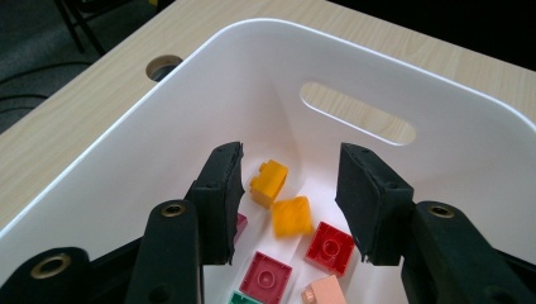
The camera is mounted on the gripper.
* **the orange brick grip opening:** 33 millimetres.
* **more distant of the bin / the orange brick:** The orange brick.
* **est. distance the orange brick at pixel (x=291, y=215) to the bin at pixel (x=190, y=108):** 124 millimetres.
